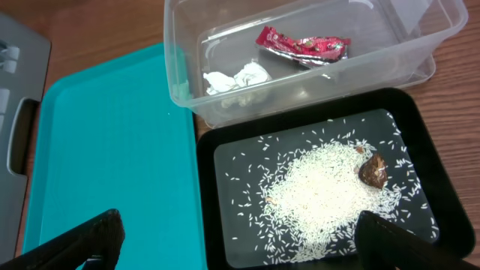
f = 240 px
* **gripper nearer the small brown food scrap seen at 372,173 vs the shallow black rectangular tray seen at 391,100:** the small brown food scrap
